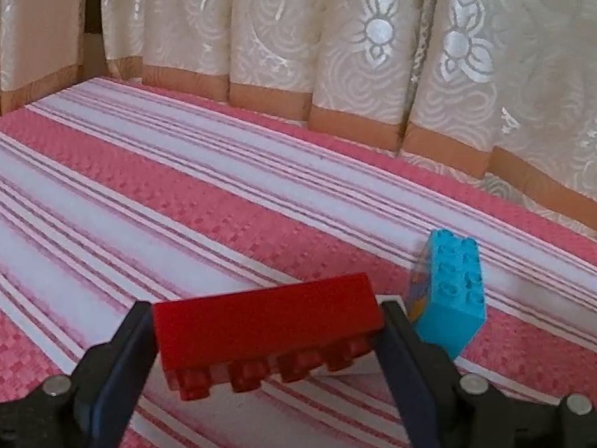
**To get the turquoise building brick seen at (x=447, y=311) sharp after focusing on the long red plastic building brick seen at (x=292, y=328), would the focus have to move farther out?**
yes

**Cutting a strip off one side of this photo to lose the turquoise building brick seen at (x=447, y=311) but keep the long red plastic building brick seen at (x=292, y=328), which side should I cut, right or left?**
right

**Wiping the photo from its right edge toward its left edge, which gets reached sooner, the turquoise building brick seen at (x=447, y=311) or the long red plastic building brick seen at (x=292, y=328)?**
the turquoise building brick

**Should the photographer's focus distance for the turquoise building brick seen at (x=447, y=311) be set nearer or farther compared with that for the long red plastic building brick seen at (x=292, y=328)?**
farther

